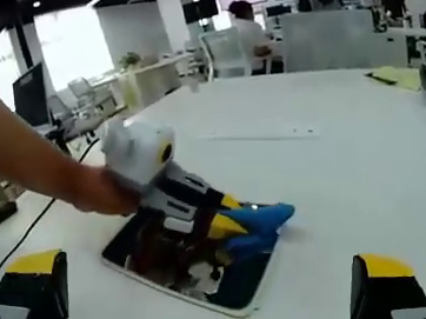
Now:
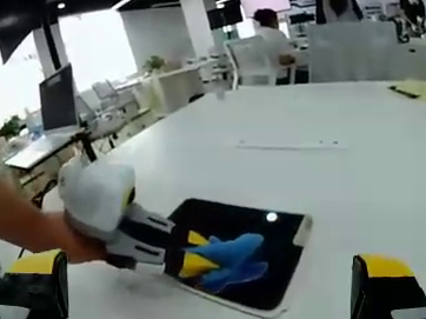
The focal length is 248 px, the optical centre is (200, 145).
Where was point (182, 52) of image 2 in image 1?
[159, 47]
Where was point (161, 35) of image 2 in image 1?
[137, 31]
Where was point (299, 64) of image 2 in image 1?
[275, 55]
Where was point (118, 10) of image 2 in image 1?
[93, 6]
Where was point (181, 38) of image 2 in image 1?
[157, 33]
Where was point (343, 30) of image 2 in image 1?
[321, 19]
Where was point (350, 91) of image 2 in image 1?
[326, 79]
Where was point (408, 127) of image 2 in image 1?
[388, 113]
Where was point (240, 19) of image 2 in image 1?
[216, 12]
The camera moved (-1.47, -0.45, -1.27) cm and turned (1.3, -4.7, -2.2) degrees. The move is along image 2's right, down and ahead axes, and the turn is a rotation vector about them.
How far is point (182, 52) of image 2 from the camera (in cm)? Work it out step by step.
In image 1: (159, 47)
Lens distortion: too large to triangulate
Depth ≈ 638.4 cm
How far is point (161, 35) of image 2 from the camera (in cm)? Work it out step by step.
In image 1: (137, 31)
Lens distortion: too large to triangulate
Depth ≈ 585.2 cm
